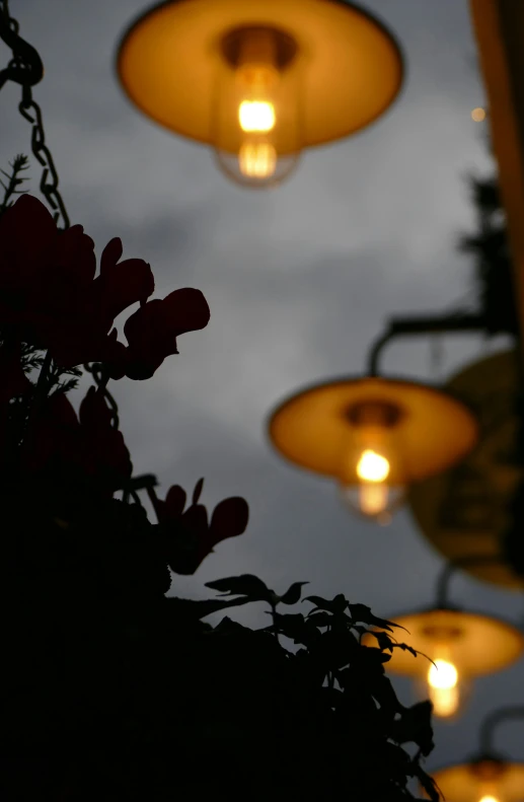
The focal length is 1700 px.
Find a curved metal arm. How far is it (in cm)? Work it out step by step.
Pixel: (423, 329)
Edge pixels: (371, 347), (482, 315)
Apparent size = sqrt((482 - 371)^2 + (347 - 315)^2) = 116 px
True size ≈ 18.5 cm
Distance from the camera = focal length * true size / apparent size = 1700 * 18.5 / 116 = 271.1 cm
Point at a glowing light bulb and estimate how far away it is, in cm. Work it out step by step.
Pixel: (258, 107)
Edge pixels: (256, 185), (258, 26)
Apparent size = sqrt((258 - 256)^2 + (185 - 26)^2) = 159 px
True size ≈ 20.4 cm
Distance from the camera = focal length * true size / apparent size = 1700 * 20.4 / 159 = 218.1 cm
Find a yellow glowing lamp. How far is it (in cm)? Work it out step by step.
Pixel: (372, 438)
Edge pixels: (269, 434), (475, 440)
Apparent size = sqrt((475 - 269)^2 + (440 - 434)^2) = 206 px
True size ≈ 32.2 cm
Distance from the camera = focal length * true size / apparent size = 1700 * 32.2 / 206 = 265.7 cm
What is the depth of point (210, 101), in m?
2.236
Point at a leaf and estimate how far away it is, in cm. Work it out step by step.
Pixel: (201, 606)
Edge pixels: (170, 607), (248, 600)
Apparent size = sqrt((248 - 170)^2 + (607 - 600)^2) = 78 px
True size ≈ 5.1 cm
Distance from the camera = focal length * true size / apparent size = 1700 * 5.1 / 78 = 111.2 cm
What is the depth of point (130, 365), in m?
1.159
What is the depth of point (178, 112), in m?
2.239
